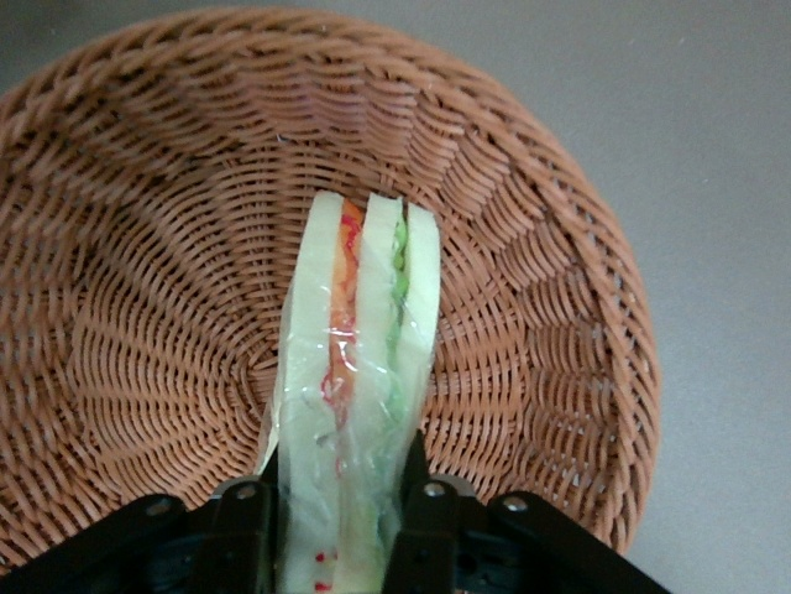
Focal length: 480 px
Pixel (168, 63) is 54mm above the table.
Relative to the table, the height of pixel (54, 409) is 16mm.
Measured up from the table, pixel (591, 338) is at 50mm.
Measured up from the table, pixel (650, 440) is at 59mm.
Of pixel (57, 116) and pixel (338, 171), pixel (338, 171) is lower.
